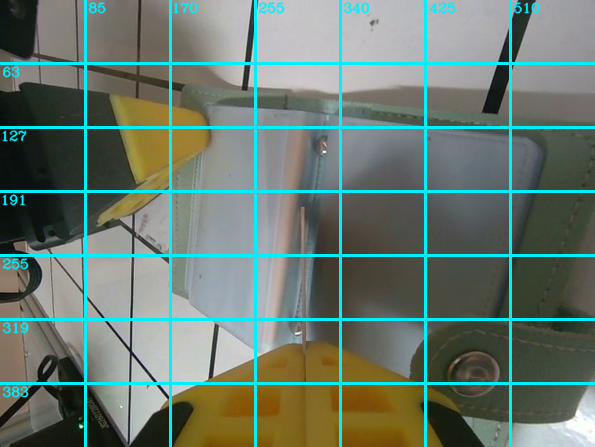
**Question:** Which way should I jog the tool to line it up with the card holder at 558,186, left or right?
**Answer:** right

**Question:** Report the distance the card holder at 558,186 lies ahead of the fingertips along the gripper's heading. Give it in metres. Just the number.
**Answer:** 0.009

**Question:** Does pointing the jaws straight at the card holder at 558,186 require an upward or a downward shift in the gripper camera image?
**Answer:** up

